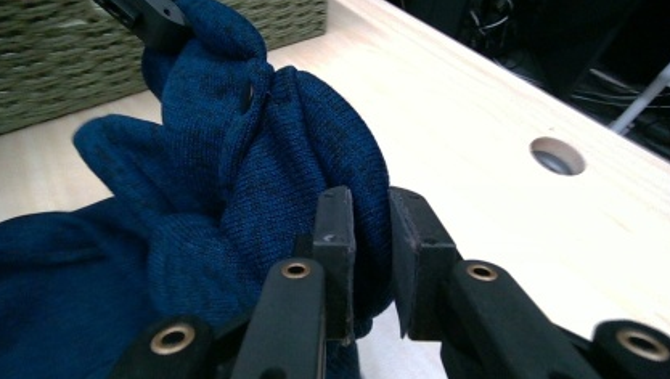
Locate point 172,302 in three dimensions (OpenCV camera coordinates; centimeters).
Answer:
(-5.2, 3.7, 11.2)

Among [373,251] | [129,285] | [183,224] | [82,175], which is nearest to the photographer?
[373,251]

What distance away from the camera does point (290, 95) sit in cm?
12.0

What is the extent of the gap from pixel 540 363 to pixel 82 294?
240mm

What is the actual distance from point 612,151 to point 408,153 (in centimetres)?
20.6

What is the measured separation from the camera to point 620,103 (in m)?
1.530

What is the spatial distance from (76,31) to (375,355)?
324mm

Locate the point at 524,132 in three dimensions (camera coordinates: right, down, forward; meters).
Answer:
(0.186, -0.056, 0.341)

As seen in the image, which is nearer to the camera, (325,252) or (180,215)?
(325,252)

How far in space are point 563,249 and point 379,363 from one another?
16.5 centimetres

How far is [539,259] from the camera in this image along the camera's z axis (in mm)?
252

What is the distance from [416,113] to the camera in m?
0.344

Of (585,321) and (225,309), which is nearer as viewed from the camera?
(225,309)

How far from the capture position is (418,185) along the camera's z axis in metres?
0.285

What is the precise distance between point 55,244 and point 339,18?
0.398 meters

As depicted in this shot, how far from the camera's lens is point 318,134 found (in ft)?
0.371

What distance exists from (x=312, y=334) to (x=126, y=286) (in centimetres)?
20.1

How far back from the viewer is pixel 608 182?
1.012 ft

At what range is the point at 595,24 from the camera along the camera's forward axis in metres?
1.243

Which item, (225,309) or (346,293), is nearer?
(346,293)

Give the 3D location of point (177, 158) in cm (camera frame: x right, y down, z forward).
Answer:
(-5.6, -1.1, 12.5)

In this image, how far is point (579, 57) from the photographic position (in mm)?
1320

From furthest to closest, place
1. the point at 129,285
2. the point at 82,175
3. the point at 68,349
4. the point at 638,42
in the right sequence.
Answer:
the point at 638,42
the point at 82,175
the point at 129,285
the point at 68,349
